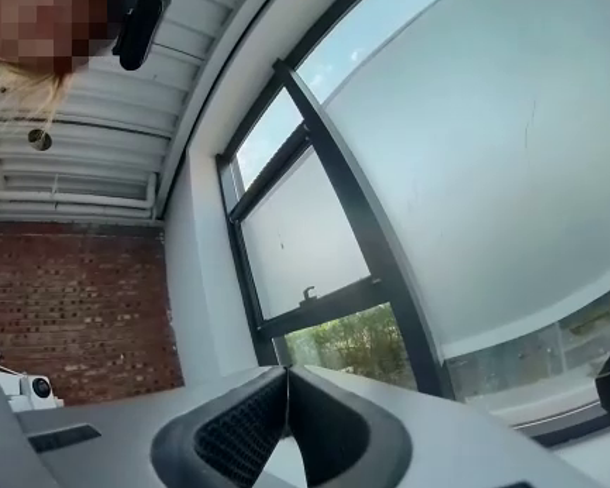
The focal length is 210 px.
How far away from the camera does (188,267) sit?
1380 mm

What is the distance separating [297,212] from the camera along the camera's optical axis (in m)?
1.074

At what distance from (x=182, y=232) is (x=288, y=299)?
106.1 cm

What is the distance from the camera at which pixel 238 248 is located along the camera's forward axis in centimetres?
139.4

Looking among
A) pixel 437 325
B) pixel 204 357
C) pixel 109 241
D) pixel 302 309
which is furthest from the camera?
pixel 109 241

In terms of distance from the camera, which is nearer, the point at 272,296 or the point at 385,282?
the point at 385,282

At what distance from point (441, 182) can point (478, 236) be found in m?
0.214

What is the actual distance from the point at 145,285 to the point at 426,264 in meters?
2.310

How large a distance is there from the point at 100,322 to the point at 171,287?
0.738 m

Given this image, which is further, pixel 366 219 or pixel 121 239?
pixel 121 239

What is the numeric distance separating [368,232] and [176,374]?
2064 mm

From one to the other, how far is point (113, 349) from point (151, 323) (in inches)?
16.63

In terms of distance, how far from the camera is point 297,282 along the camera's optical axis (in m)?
1.041

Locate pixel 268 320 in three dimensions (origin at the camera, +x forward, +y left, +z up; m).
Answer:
(1.158, 0.209, -0.441)

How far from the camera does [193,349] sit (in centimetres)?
129.1

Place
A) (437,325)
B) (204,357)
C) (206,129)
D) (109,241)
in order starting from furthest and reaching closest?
1. (109,241)
2. (206,129)
3. (204,357)
4. (437,325)

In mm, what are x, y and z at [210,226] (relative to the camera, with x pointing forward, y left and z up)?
(1379, 646, 127)

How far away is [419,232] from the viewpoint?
0.703 m

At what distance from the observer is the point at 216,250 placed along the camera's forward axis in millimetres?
1320

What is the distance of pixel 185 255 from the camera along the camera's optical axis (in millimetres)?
1447

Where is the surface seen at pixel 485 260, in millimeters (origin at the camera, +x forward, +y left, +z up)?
(545, -553, -41)

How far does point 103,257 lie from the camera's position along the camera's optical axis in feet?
5.204
